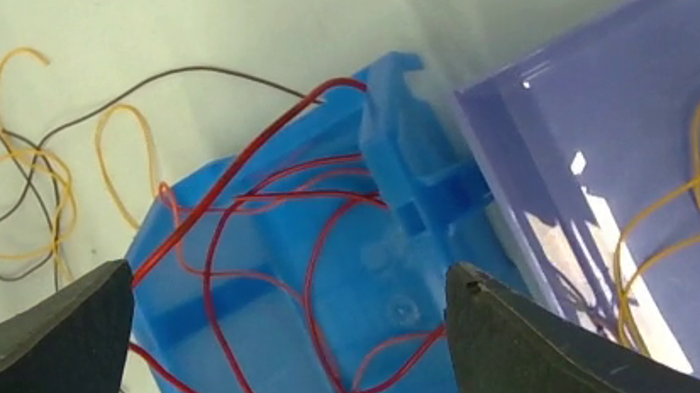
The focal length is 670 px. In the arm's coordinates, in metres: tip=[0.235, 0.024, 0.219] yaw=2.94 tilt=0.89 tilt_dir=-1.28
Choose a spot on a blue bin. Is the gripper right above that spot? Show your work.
Blue bin: at (388, 254)
Where the gripper would land: (422, 214)
Gap right in the image ≈ -0.056 m
Gap up in the image ≈ -0.042 m
Image right, in the arm's axes = (cos(yaw), sin(yaw)) = (cos(2.94), sin(2.94)) = (-0.980, 0.200)
Image up, in the arm's axes = (-sin(yaw), cos(yaw)) = (-0.200, -0.980)
Move = gap right * image right + gap up * image up = -0.056 * (-0.980, 0.200) + (-0.042) * (-0.200, -0.980) = (0.063, 0.030) m
Goal = tip + move = (0.235, 0.024) + (0.063, 0.030) = (0.298, 0.054) m
Distance to move = sqrt(0.063^2 + 0.030^2) = 0.070 m
Lined up (within 0.02 m)? 0.070 >= 0.02, so no
